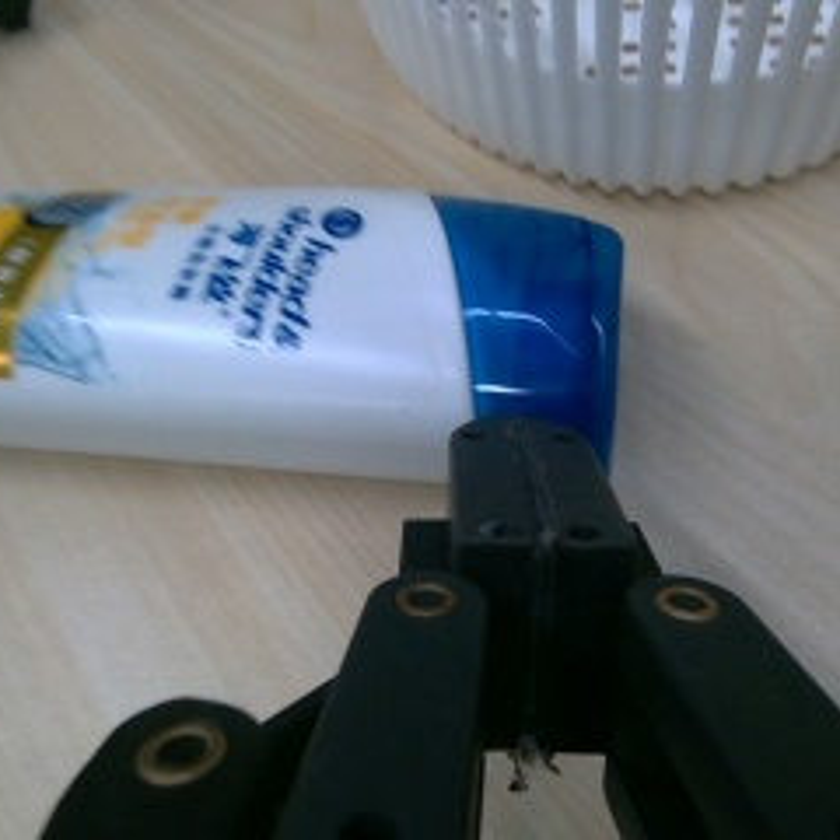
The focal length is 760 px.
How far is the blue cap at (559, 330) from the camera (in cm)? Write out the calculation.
True size ≈ 2.3 cm
Edges: (468, 326), (618, 333)
Size in pixels = sqrt((618 - 468)^2 + (333 - 326)^2) = 150 px
Distance = focal length * true size / size in pixels = 760 * 2.3 / 150 = 11.7 cm
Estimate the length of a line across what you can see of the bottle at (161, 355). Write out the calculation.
True size ≈ 5.0 cm
Edges: (156, 455), (172, 190)
Size in pixels = sqrt((172 - 156)^2 + (455 - 190)^2) = 265 px
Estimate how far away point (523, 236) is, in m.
0.124
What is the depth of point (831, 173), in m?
0.160
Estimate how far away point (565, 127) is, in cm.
15.2
